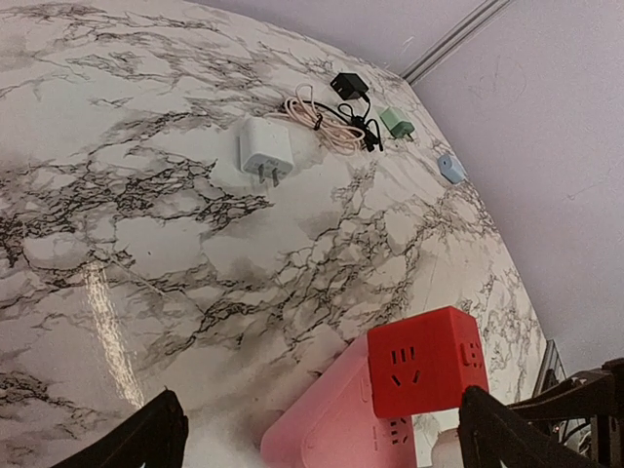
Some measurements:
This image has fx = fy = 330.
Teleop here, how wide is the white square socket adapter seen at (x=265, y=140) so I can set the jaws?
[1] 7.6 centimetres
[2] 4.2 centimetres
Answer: [2] 4.2 centimetres
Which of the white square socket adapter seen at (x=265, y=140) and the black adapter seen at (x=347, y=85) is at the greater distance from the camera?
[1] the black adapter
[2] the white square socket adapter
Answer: [1] the black adapter
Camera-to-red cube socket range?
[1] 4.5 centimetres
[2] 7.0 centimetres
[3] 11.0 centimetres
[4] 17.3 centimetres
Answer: [4] 17.3 centimetres
